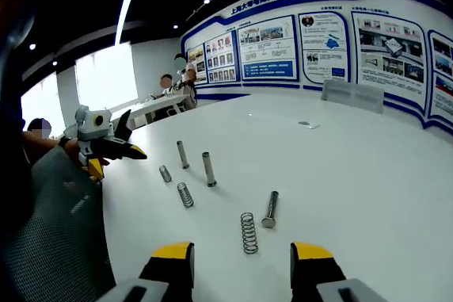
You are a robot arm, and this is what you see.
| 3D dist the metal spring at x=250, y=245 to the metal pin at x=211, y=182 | 5.2 inches. |
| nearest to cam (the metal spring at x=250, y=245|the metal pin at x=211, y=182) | The metal spring. |
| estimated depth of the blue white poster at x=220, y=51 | 111.9 inches. |
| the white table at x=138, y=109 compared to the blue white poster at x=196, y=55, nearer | The white table. |
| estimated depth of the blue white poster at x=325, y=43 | 58.4 inches. |
